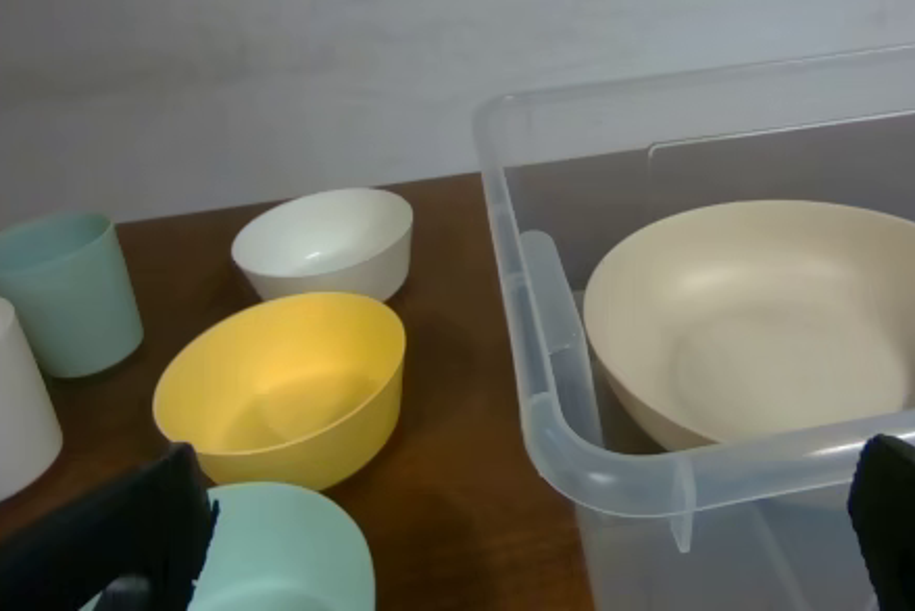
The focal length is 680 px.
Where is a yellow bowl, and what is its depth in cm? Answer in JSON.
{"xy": [278, 390], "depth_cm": 37.3}
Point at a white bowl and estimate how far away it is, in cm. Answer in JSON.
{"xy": [330, 242], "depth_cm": 50.0}
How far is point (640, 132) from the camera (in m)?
0.385
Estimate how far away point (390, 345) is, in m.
0.355
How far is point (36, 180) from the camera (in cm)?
59.0
